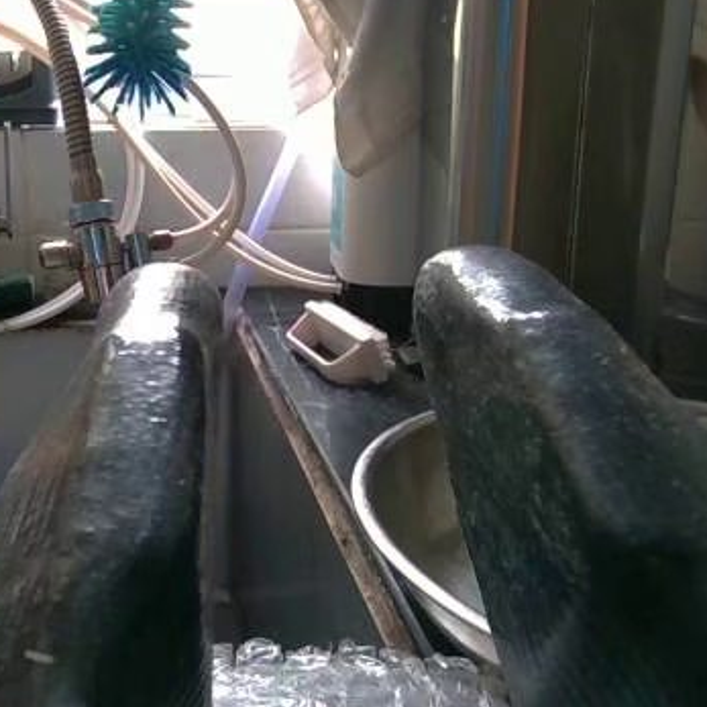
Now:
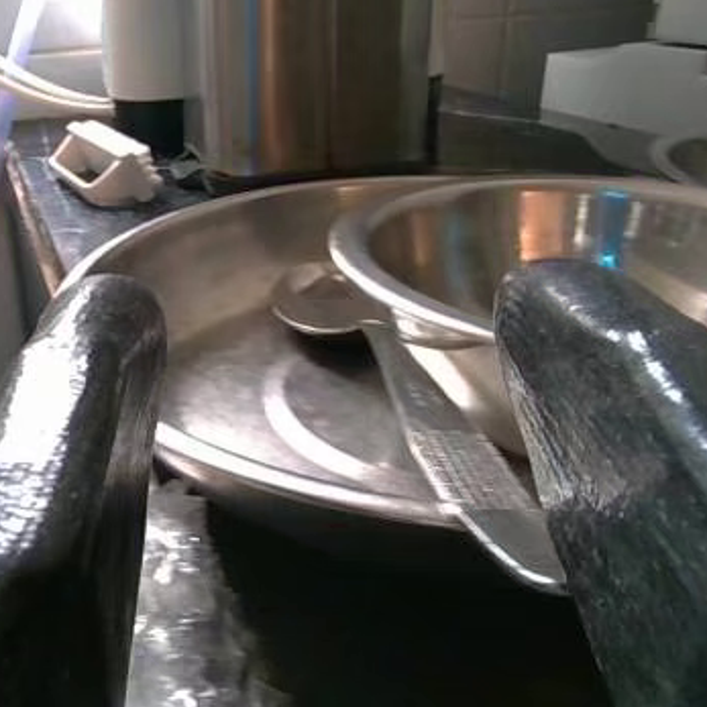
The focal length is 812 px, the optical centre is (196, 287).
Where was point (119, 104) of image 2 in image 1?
[348, 286]
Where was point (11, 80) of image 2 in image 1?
[249, 254]
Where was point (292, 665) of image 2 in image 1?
out of view
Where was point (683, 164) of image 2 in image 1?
out of view
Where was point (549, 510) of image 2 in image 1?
on the gripper
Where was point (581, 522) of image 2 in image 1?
on the gripper
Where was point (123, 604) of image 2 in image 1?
on the gripper
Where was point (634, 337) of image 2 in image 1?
on the gripper
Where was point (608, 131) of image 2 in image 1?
out of view
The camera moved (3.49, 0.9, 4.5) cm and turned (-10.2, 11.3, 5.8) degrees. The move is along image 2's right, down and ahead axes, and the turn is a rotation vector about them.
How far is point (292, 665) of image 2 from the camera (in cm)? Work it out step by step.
In image 1: out of view, so can't triangulate
Depth by eye ≈ 13.0 cm
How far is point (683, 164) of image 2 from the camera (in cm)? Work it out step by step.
In image 1: out of view, so can't triangulate
Depth by eye ≈ 28.7 cm
